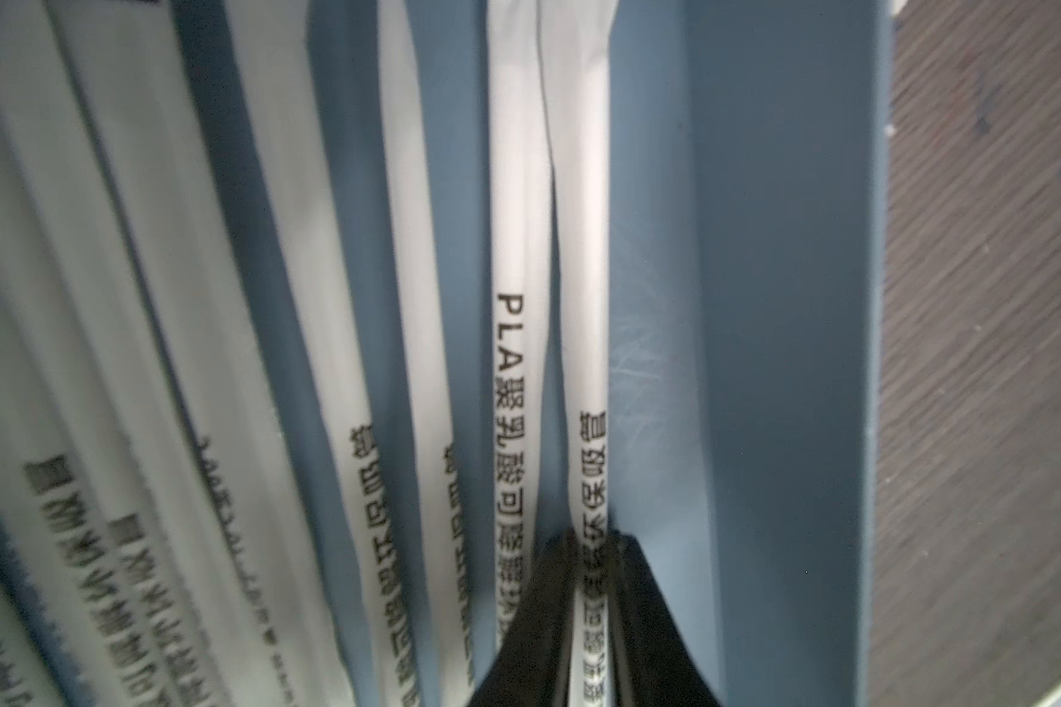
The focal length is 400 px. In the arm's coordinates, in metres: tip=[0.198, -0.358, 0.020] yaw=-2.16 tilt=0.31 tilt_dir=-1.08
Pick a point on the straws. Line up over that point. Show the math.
Straws: at (580, 299)
Where the gripper would land: (581, 564)
Gap right in the image ~ 0.000 m
Gap up in the image ~ 0.060 m
Image right, in the arm's axes = (cos(yaw), sin(yaw)) = (cos(-2.16), sin(-2.16)) = (-0.556, -0.831)
Image up, in the arm's axes = (-sin(yaw), cos(yaw)) = (0.831, -0.556)
Move = gap right * image right + gap up * image up = 0.000 * (-0.556, -0.831) + 0.060 * (0.831, -0.556) = (0.050, -0.033) m
Goal = tip + move = (0.198, -0.358) + (0.050, -0.033) = (0.248, -0.391) m
Distance to move = sqrt(0.050**2 + (-0.033)**2) = 0.060 m
Lined up before the move (within 0.02 m)? 0.060 >= 0.02, so no
